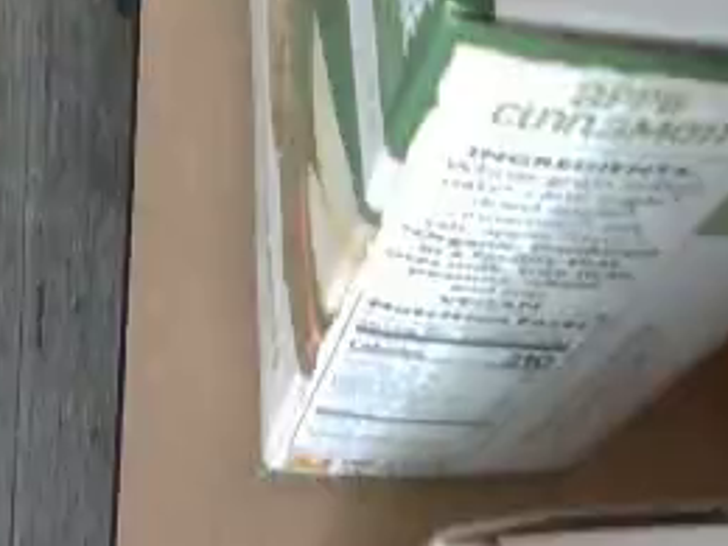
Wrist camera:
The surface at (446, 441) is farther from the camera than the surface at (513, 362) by 5.5 centimeters.
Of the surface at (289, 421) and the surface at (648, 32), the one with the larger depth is the surface at (289, 421).
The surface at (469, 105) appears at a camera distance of 17.3 centimeters.
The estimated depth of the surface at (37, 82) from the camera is 46.2 centimeters.
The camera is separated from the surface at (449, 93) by 17.1 centimeters.
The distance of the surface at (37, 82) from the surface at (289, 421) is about 18.8 centimeters.
